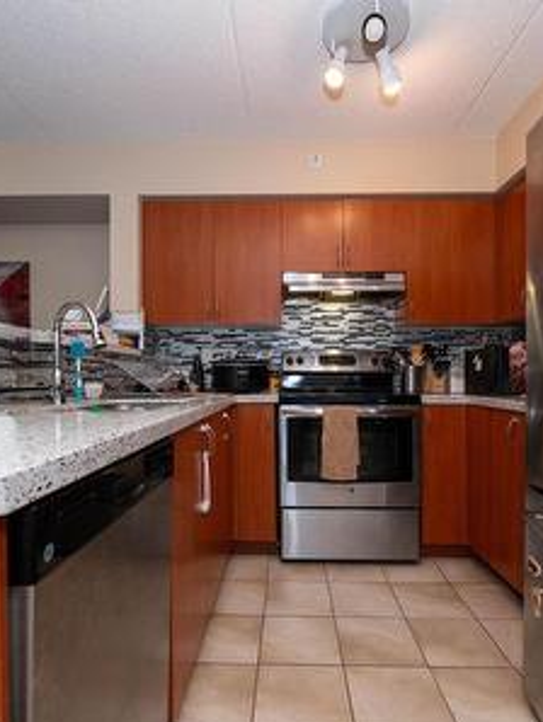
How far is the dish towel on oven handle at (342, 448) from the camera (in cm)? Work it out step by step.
Opposite edges: (340, 406), (339, 481)
Physical span ≈ 38.5 cm
Apparent span = √((340 - 339)² + (481 - 406)²) = 75 px
Focal length ≈ 570 px
Depth = focal length × physical span / apparent span = 570 × 38.5 / 75 = 292.6 cm
